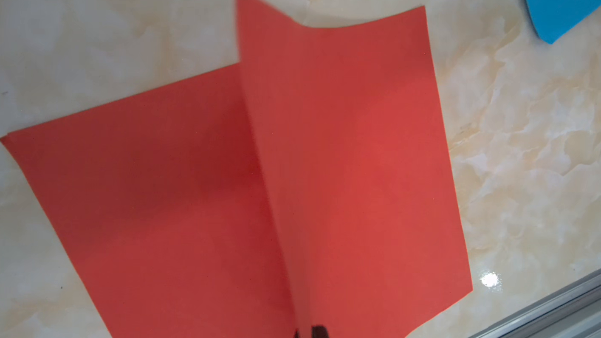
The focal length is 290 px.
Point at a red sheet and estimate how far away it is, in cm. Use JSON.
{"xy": [142, 171], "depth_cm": 15.2}
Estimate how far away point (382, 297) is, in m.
0.197
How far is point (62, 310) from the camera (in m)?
0.157
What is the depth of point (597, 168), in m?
0.222
